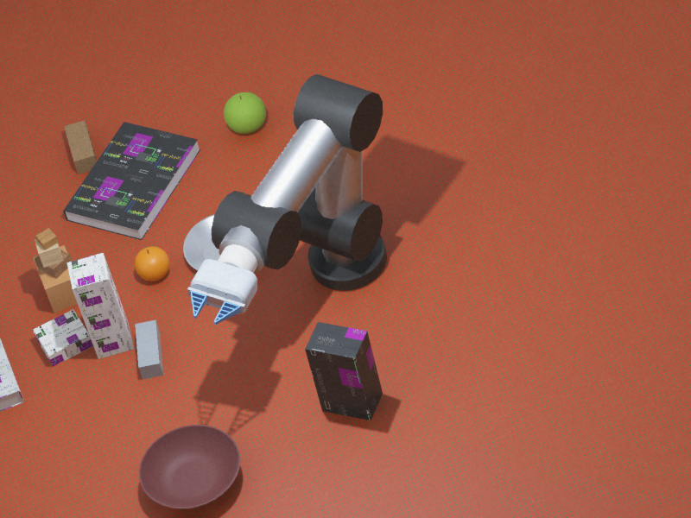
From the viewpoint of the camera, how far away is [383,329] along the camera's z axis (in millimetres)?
4510

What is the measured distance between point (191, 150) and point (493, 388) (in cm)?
84.5

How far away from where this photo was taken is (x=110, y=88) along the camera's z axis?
503.7 cm

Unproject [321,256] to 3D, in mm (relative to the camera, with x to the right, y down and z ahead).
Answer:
(-43, -4, 4601)

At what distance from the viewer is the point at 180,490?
4341 mm

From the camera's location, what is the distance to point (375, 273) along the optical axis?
180.17 inches

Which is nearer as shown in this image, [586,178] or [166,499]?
[166,499]

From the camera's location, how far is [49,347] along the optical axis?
4.568 meters

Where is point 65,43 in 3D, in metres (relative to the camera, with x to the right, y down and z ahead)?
(-0.570, -0.438, 5.147)

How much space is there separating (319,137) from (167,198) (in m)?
0.536

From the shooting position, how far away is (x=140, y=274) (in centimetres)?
464.9

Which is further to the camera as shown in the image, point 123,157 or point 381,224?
point 123,157

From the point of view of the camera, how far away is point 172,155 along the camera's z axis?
190.65 inches

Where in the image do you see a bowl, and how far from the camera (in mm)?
(189, 466), 4372 mm

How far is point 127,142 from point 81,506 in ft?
2.757

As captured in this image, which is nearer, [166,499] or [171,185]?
[166,499]

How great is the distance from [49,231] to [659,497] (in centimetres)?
121.8

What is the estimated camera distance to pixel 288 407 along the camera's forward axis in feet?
14.530
